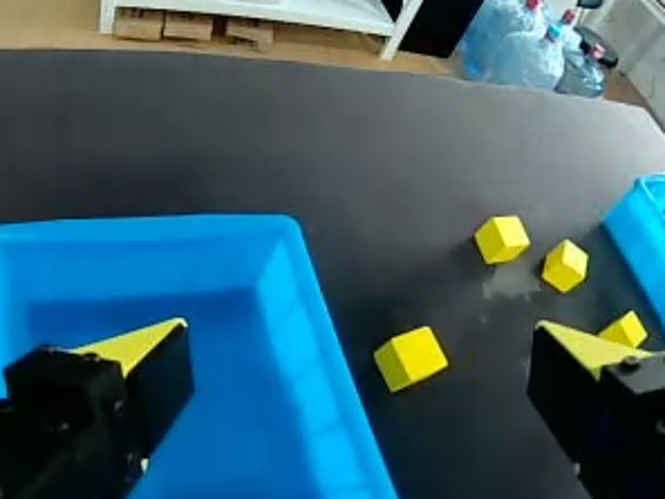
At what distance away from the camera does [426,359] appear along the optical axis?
289 mm

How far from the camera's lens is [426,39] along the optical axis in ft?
5.985

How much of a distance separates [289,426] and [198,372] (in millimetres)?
61

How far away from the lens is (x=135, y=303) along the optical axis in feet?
0.871

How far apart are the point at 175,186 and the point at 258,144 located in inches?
3.20

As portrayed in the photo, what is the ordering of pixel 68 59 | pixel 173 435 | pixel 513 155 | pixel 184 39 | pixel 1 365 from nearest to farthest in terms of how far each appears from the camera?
pixel 1 365 → pixel 173 435 → pixel 68 59 → pixel 513 155 → pixel 184 39

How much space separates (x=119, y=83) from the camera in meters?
0.345

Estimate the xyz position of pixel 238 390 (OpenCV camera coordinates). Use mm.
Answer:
(-55, 84, 265)

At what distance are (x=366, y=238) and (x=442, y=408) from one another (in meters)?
0.139

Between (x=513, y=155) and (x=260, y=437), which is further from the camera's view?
(x=513, y=155)

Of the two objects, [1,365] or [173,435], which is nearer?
[1,365]

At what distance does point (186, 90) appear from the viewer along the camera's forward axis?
1.212 feet

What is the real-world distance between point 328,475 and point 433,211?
24.1 centimetres

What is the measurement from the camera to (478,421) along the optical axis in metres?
0.308

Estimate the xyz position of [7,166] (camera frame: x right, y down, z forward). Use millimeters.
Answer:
(-231, -46, 273)

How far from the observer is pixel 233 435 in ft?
0.823

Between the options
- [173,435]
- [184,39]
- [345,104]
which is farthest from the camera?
[184,39]

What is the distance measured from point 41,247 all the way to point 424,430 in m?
0.250

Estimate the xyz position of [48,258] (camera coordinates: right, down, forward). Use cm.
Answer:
(-14.5, 1.1, 21.1)

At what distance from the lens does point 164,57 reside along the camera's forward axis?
0.378 metres

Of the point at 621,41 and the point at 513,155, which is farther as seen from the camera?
the point at 621,41

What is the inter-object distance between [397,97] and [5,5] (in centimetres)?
161.4

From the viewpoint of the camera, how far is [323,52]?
1673mm
